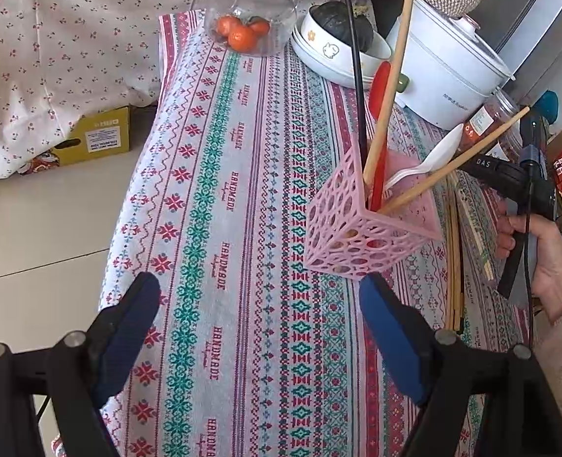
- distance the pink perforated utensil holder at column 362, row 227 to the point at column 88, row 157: 58.6 cm
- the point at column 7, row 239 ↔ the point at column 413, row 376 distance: 65.4 cm
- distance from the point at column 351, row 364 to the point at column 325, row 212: 13.3 cm
